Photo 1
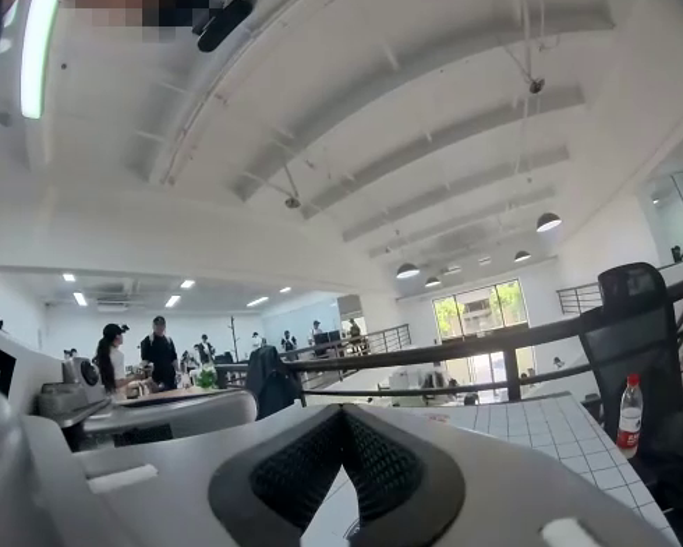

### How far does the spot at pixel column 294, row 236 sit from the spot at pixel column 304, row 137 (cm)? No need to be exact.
About 220 cm apart.

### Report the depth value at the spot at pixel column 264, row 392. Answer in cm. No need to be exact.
Maybe 130 cm.

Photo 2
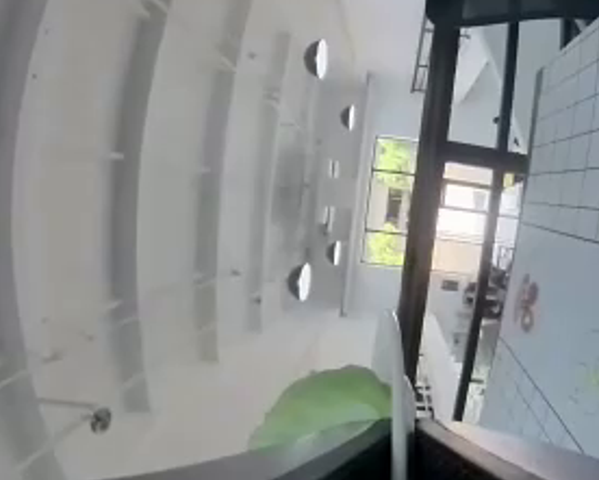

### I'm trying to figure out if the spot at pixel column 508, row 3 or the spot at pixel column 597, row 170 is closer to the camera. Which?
The spot at pixel column 597, row 170 is closer.

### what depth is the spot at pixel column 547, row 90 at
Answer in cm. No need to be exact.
Somewhere near 56 cm.

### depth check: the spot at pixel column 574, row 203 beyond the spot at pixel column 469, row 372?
No

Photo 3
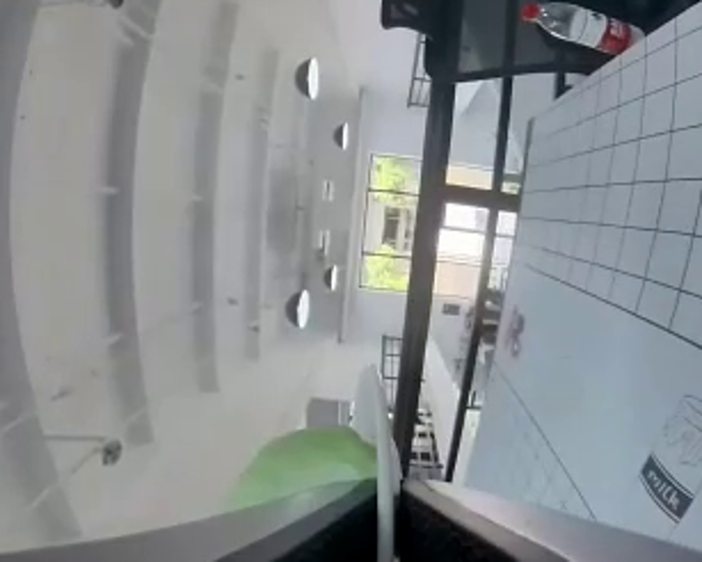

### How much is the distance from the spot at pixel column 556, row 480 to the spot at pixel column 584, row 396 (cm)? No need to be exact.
18 cm or so.

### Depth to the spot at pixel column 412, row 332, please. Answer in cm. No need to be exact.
Roughly 109 cm from the viewpoint.

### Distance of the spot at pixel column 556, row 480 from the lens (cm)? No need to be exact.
The spot at pixel column 556, row 480 sits about 51 cm away.

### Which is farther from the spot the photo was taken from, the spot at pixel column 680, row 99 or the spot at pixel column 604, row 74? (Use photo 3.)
Looks like the spot at pixel column 604, row 74.

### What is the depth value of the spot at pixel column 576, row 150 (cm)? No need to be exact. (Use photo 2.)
About 44 cm from the camera.

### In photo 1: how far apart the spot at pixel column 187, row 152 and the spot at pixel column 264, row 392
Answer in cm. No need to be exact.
About 310 cm apart.

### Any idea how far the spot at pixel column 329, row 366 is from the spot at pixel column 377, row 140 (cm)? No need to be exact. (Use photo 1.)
My estimate is 329 cm.

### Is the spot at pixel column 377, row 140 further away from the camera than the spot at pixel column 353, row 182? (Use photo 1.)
No

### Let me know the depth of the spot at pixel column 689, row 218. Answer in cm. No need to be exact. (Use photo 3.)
30 cm, roughly.

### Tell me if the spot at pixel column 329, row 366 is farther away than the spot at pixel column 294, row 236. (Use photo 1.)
No

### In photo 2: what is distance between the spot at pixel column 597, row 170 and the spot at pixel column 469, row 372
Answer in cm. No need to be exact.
Straight line: 73 cm.

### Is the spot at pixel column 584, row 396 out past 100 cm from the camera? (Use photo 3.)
No

